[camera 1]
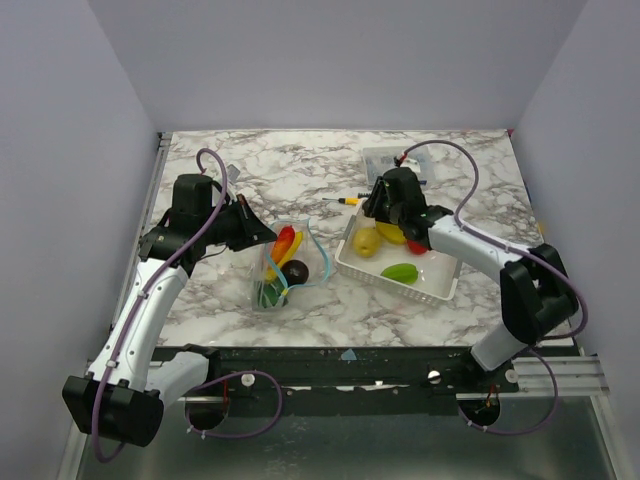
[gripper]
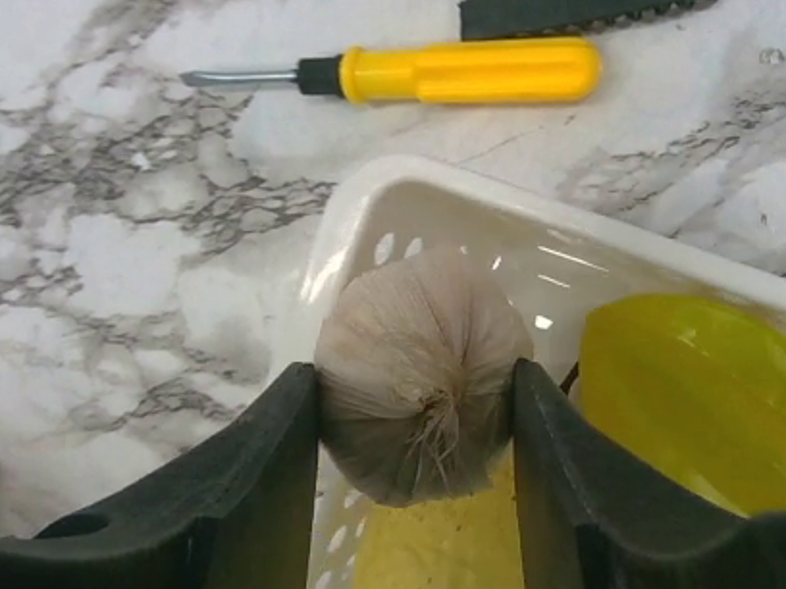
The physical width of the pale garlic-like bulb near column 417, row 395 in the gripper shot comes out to 3 centimeters.
